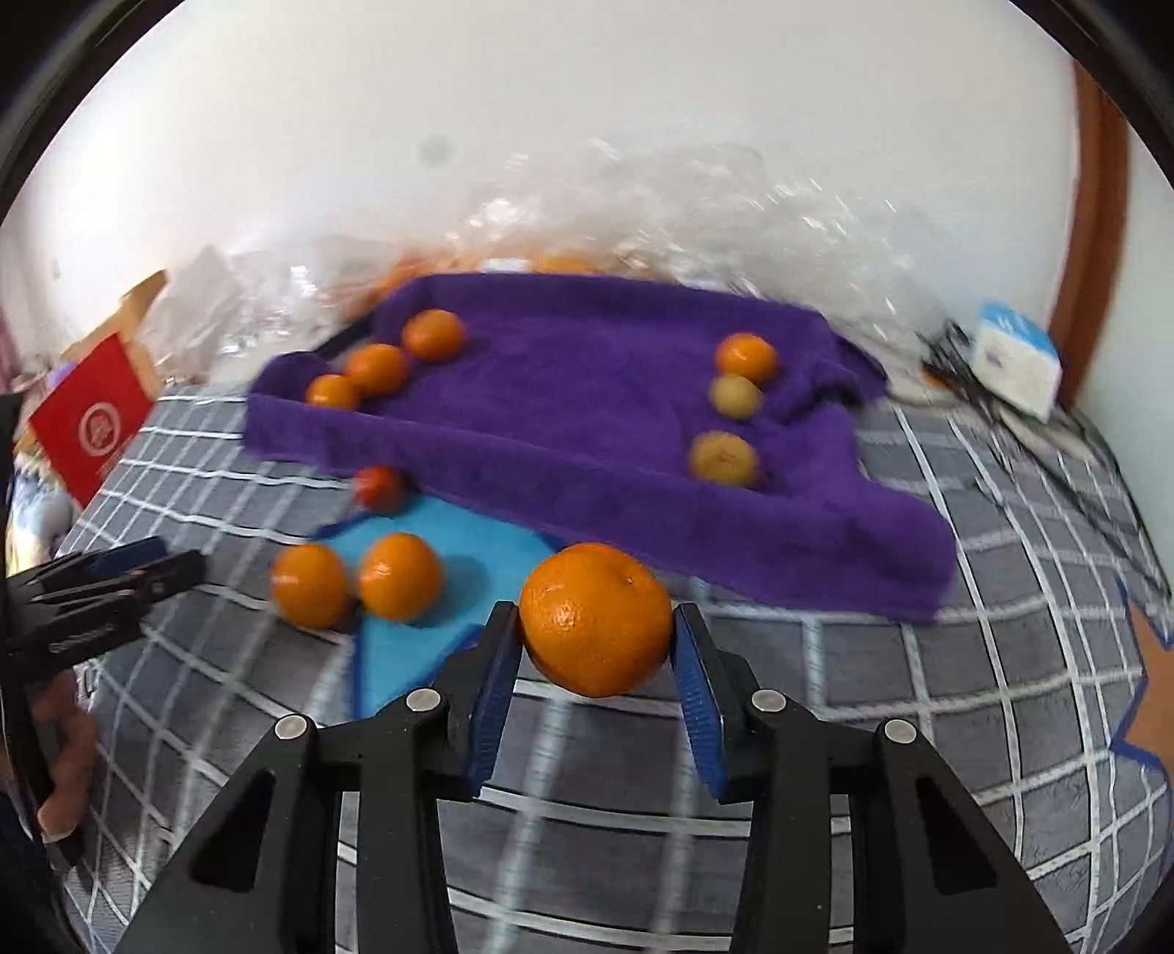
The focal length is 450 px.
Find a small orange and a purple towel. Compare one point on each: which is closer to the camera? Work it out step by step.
Small orange: pixel (596, 617), depth ~ 9.9 cm
Purple towel: pixel (564, 419), depth ~ 23.0 cm
Comparison: 9.9 < 23.0
Closer to the camera: small orange
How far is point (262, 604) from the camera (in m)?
0.156
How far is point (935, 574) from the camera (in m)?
0.134
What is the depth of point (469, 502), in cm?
18.7
